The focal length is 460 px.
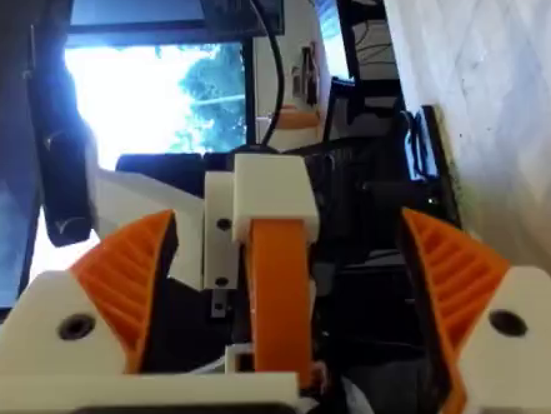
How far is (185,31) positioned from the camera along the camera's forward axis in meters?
3.623

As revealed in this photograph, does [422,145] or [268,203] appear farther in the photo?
[422,145]

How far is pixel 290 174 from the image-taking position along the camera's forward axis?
0.198m

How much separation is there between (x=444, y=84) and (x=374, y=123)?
176.9cm

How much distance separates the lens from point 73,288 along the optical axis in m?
0.126

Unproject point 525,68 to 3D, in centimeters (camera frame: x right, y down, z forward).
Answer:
(15.1, -8.4, 27.2)

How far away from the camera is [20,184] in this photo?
9.400ft

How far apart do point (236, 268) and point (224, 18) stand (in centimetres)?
226.1

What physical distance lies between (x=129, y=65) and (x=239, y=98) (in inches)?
36.87

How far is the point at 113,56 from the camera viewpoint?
12.017 feet

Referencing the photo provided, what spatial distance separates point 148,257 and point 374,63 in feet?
9.050

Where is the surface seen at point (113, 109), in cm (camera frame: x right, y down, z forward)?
(-127.1, -76.5, 357.4)

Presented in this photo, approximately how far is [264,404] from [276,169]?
125mm

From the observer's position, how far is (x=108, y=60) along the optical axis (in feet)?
11.995

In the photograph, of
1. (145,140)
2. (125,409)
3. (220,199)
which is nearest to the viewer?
(125,409)

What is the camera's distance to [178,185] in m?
0.332

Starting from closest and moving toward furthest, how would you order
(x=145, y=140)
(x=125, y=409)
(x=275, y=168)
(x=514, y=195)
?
(x=125, y=409), (x=275, y=168), (x=514, y=195), (x=145, y=140)

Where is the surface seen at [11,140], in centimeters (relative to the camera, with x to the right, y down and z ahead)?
(-171.0, -43.1, 297.1)

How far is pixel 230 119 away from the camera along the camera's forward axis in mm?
3513

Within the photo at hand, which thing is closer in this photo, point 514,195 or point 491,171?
point 514,195

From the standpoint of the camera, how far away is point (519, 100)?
0.280 meters

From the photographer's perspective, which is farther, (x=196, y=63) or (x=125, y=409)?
(x=196, y=63)

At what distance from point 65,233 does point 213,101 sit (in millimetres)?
3354
